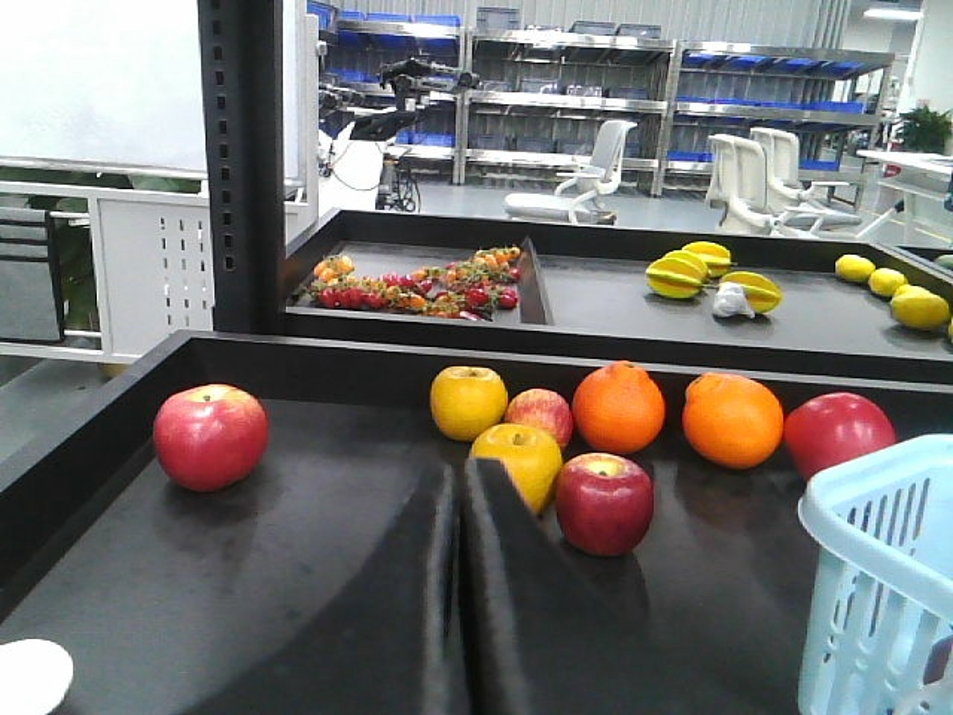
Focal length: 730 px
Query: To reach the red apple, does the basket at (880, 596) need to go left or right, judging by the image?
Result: left
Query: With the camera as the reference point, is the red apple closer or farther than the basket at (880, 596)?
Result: farther
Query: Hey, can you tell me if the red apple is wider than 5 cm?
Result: yep
